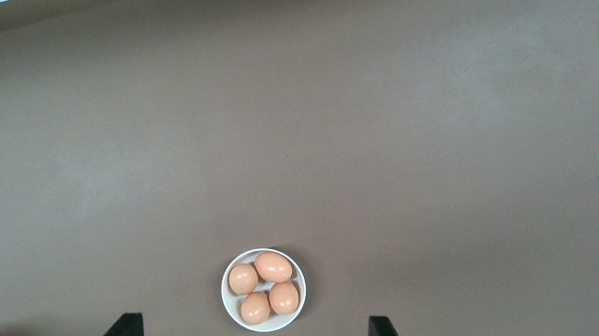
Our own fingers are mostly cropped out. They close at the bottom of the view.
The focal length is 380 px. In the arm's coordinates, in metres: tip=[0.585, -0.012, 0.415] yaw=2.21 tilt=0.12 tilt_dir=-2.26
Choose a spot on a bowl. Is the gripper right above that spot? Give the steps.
Bowl: at (233, 301)
Spot straight below the gripper: (283, 224)
Gap right in the image ≈ -0.073 m
Gap up in the image ≈ -0.109 m
Image right, in the arm's axes = (cos(yaw), sin(yaw)) = (cos(2.21), sin(2.21)) = (-0.597, 0.803)
Image up, in the arm's axes = (-sin(yaw), cos(yaw)) = (-0.803, -0.597)
Move = gap right · image right + gap up · image up = -0.073 · (-0.597, 0.803) + (-0.109) · (-0.803, -0.597) = (0.131, 0.006) m
New position = tip + move = (0.585, -0.012) + (0.131, 0.006) = (0.716, -0.006) m
Distance to move = √(0.131² + 0.006²) = 0.131 m
Lined up (within 0.02 m)? 0.131 ≥ 0.02, so no
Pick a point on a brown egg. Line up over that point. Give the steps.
Brown egg: at (283, 294)
Spot straight below the gripper: (283, 224)
Gap right in the image ≈ 0.000 m
Gap up in the image ≈ -0.096 m
Image right, in the arm's axes = (cos(yaw), sin(yaw)) = (cos(2.21), sin(2.21)) = (-0.597, 0.803)
Image up, in the arm's axes = (-sin(yaw), cos(yaw)) = (-0.803, -0.597)
Move = gap right · image right + gap up · image up = 0.000 · (-0.597, 0.803) + (-0.096) · (-0.803, -0.597) = (0.077, 0.057) m
New position = tip + move = (0.585, -0.012) + (0.077, 0.057) = (0.662, 0.045) m
Distance to move = √(0.077² + 0.057²) = 0.096 m
Already lined up (within 0.02 m)? 0.096 ≥ 0.02, so no
